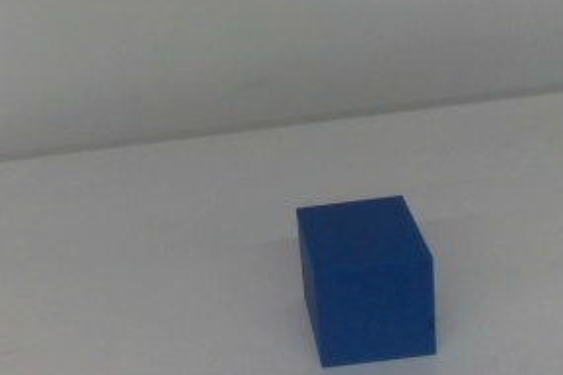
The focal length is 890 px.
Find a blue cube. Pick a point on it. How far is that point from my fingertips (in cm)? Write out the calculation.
Where the fingertips would meet: at (243, 278), depth: about 11.9 cm
Blue cube: at (366, 253), depth: about 37.5 cm
Forward = object depth - fingertip depth = 37.5 - 11.9 = 25.6 cm
Right of the fingertips: about 6.0 cm
Down from the fingertips: about 5.1 cm
Total distance = sqrt(forward^2 + right^2 + down^2) = sqrt(25.6^2 + 6.0^2 + 5.1^2) = 26.8 cm
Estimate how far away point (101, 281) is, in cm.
46.8
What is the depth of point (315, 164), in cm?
55.4
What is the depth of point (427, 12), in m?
0.624
